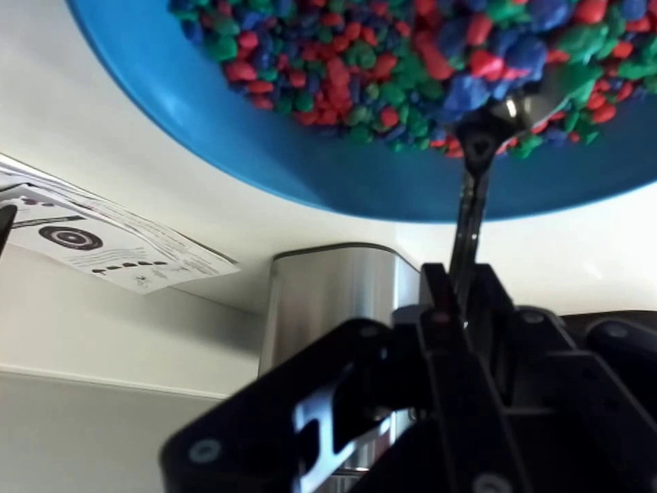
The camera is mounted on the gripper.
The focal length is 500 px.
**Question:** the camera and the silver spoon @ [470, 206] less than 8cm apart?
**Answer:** No

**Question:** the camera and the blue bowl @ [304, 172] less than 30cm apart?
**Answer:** Yes

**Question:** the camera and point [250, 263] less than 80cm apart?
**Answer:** Yes

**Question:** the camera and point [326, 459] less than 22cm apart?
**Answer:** Yes

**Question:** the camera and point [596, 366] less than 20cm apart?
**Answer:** Yes

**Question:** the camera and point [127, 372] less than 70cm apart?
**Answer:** Yes

